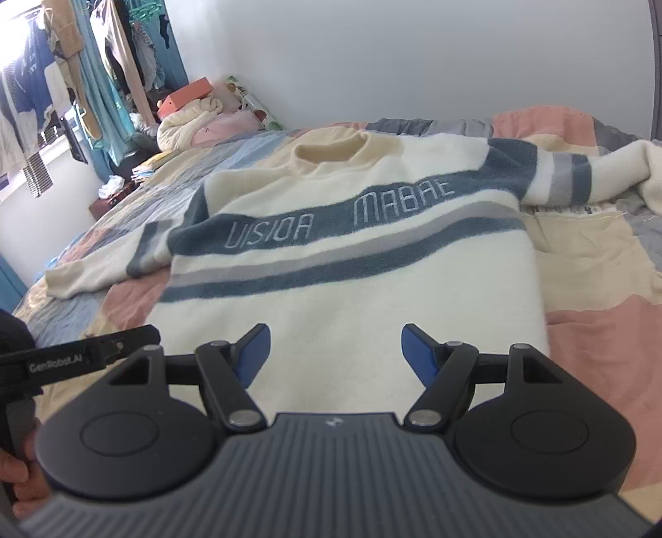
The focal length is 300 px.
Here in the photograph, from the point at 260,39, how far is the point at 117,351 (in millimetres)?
2012

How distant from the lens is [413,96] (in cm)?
151.0

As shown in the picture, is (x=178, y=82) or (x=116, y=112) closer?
(x=116, y=112)

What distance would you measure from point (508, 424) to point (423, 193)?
36.2cm

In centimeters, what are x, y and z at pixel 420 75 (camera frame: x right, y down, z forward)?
(45.9, -96.0, 141.4)

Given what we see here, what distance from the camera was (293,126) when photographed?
190.7 centimetres

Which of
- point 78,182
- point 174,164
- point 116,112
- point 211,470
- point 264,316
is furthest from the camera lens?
point 78,182

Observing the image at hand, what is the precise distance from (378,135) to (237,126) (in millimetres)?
1385

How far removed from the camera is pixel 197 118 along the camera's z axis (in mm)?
1608

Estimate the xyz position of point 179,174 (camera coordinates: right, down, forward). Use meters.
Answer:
(-0.487, -0.247, 0.852)

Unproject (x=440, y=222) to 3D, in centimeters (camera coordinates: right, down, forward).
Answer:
(11.5, -3.5, 32.3)

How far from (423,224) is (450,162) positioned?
15.9 centimetres

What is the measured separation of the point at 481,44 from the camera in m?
1.157

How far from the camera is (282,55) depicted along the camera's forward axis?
159.5 centimetres

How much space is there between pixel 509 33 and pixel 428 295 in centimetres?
159.9

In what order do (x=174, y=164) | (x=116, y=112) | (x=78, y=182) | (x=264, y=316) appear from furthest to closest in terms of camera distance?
(x=78, y=182)
(x=116, y=112)
(x=174, y=164)
(x=264, y=316)

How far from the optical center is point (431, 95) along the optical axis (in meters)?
1.461

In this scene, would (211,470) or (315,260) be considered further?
(315,260)

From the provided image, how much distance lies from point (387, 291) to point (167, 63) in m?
2.217

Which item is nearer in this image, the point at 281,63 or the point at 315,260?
the point at 315,260

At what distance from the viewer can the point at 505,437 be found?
4.5 centimetres

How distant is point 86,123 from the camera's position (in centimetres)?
108.1

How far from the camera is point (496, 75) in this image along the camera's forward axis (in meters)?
1.234
